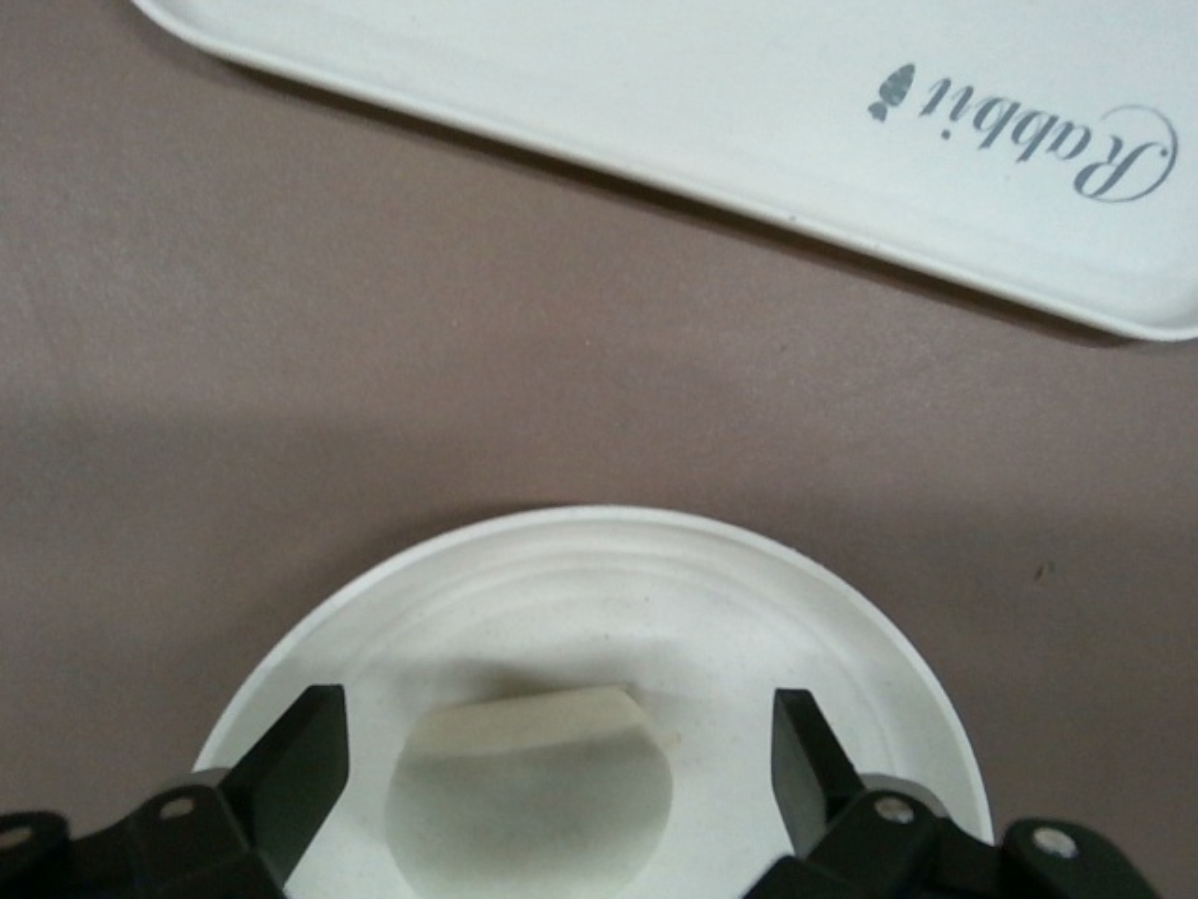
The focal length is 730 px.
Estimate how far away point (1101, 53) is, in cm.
19.0
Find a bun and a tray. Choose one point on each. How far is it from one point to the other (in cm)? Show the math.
Bun: pixel (534, 727), depth: about 16.7 cm
Tray: pixel (749, 96), depth: about 18.1 cm
Difference in the image plane: about 16.1 cm
Depth difference = 18.1 - 16.7 = 1.4 cm
Total distance = sqrt(difference in the image plane^2 + depth difference^2) = sqrt(16.1^2 + 1.4^2) = 16.2 cm
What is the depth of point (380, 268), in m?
0.179
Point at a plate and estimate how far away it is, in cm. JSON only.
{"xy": [824, 620], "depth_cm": 18.2}
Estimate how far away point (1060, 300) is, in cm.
19.1
